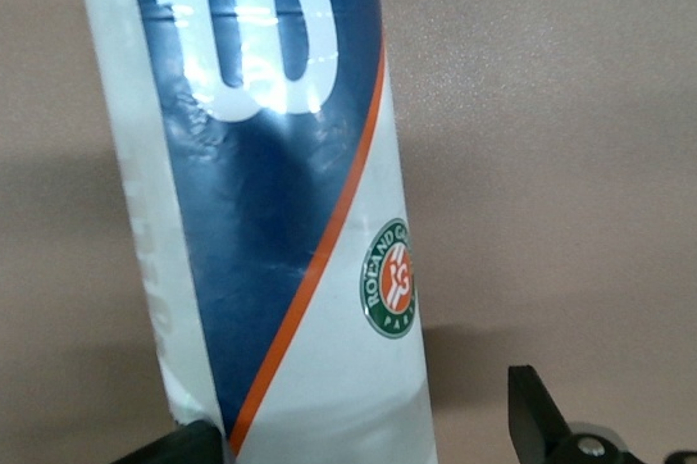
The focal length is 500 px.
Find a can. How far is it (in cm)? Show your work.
Pixel: (267, 210)
Opposite edges: (130, 212), (401, 179)
Size in pixels = √((401 − 130)² + (212 − 179)²) = 273 px
Physical size ≈ 6.5 cm
Distance = focal length × physical size / size in pixels = 500 × 6.5 / 273 = 11.9 cm
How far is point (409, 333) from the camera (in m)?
0.130
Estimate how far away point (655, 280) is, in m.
0.193
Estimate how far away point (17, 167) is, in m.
0.169
